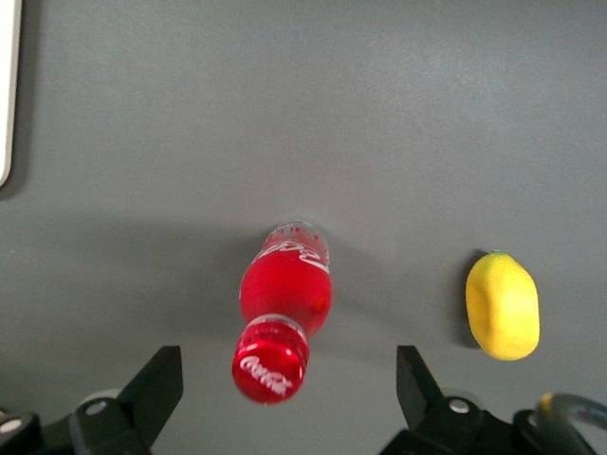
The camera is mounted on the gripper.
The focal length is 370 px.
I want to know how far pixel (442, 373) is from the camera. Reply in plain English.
324 mm or so.
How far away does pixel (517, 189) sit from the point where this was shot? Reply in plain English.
That's 296 mm.
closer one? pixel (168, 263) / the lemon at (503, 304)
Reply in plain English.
Looks like the lemon at (503, 304).
